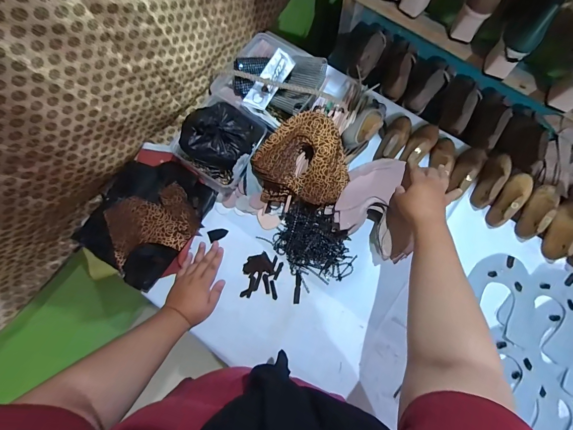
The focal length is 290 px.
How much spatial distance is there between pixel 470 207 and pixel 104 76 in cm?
75.4

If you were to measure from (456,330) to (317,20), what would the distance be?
111.6 centimetres

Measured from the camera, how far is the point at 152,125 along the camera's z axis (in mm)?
650

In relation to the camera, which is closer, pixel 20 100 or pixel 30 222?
pixel 20 100

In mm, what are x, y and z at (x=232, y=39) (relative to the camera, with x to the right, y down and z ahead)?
(-126, -408, 671)

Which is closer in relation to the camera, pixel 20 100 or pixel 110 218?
pixel 20 100

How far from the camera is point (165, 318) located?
20.00 inches

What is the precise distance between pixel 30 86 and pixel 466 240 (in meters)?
0.805

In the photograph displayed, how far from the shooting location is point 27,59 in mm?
371

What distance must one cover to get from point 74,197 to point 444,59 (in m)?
1.063

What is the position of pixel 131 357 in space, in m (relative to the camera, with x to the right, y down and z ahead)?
(-0.234, 0.214, 0.434)

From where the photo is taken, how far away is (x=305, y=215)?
1.996 ft

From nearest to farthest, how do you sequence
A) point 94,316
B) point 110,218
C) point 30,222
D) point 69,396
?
point 69,396, point 30,222, point 110,218, point 94,316

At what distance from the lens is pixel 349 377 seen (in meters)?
0.564

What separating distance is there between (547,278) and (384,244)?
350 mm

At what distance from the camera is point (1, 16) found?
0.326 metres

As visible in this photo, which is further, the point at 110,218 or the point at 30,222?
the point at 110,218

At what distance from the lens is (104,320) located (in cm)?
113.1

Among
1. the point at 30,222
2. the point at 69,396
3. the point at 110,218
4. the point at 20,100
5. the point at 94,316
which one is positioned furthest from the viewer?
the point at 94,316

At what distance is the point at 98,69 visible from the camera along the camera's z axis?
1.501 feet

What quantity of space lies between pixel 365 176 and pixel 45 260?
753mm

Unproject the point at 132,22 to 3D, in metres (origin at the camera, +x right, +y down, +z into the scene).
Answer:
(-0.239, -0.299, 0.448)

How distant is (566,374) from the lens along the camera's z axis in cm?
55.8
